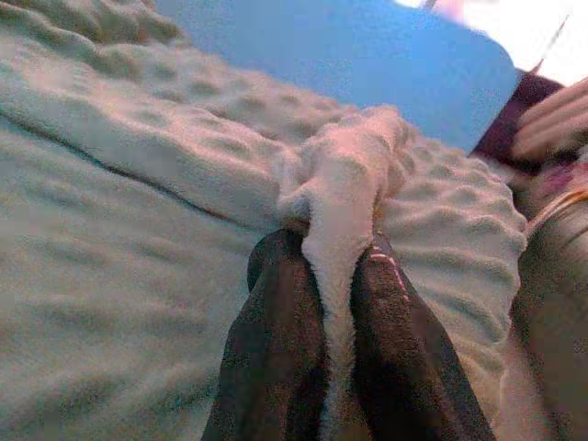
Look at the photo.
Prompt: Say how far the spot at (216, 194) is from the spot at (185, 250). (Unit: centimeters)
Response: 1.7 cm.

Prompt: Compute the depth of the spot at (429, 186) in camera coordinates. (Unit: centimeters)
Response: 14.9 cm.

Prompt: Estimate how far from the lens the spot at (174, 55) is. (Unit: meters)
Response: 0.183 m.

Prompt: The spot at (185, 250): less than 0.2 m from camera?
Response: Yes.

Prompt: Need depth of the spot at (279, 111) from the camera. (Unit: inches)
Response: 6.6 in.

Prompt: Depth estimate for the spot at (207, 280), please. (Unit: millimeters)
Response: 92 mm.

